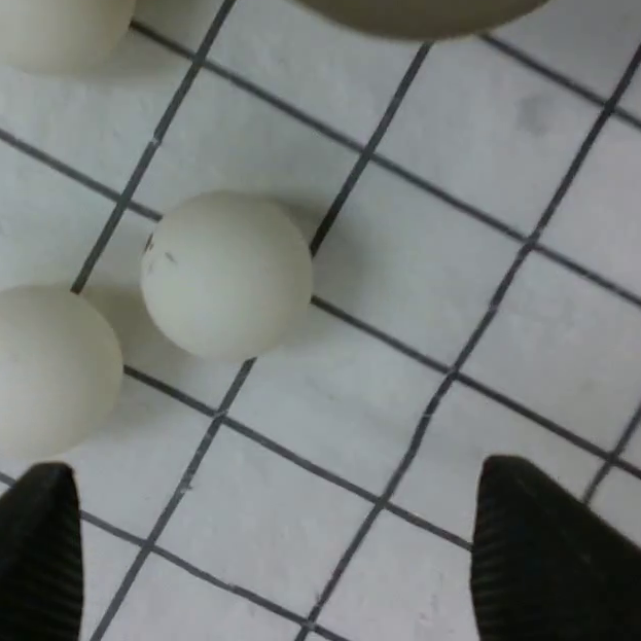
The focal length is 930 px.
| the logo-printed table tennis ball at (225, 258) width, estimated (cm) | 3.9 |
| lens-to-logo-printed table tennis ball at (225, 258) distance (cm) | 20.0 |
